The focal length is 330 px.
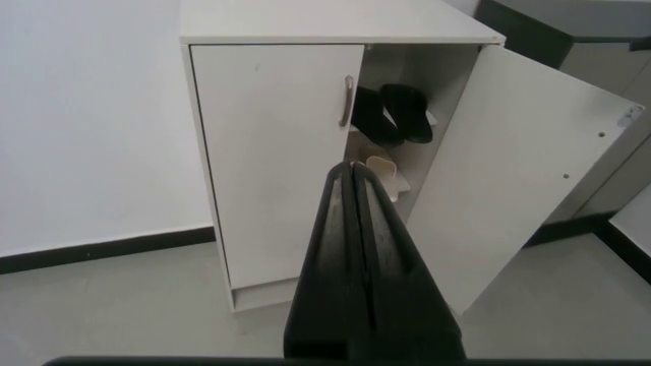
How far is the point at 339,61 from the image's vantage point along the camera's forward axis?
403 millimetres

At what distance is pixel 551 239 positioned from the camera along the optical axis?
104.2 centimetres

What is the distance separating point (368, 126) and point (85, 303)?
2.442 feet

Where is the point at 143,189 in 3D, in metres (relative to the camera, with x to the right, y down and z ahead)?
(-0.395, 0.008, 0.732)

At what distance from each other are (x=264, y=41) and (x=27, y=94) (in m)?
0.463

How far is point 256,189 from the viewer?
0.503 meters

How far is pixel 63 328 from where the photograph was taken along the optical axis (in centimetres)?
71.2

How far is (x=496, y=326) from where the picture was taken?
838mm

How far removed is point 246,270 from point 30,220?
491 mm

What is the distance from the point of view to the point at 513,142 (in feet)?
1.566

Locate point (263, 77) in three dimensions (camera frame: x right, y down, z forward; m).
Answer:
(-0.069, -0.126, 0.387)

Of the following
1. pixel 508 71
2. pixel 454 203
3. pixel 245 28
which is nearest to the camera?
pixel 245 28

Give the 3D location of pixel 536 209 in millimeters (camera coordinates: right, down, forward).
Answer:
(313, 35, 483)

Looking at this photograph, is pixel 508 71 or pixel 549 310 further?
pixel 549 310

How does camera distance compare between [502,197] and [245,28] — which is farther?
[502,197]

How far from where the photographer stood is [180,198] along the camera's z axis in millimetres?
777

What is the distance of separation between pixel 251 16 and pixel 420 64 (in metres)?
0.367

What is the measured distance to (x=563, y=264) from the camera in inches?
39.11

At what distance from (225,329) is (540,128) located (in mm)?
723

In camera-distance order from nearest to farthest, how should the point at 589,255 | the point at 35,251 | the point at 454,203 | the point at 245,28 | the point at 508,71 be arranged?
1. the point at 245,28
2. the point at 508,71
3. the point at 454,203
4. the point at 35,251
5. the point at 589,255

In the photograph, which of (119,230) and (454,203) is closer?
(454,203)

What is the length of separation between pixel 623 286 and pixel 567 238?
0.185m

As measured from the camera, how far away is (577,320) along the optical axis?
0.880 metres
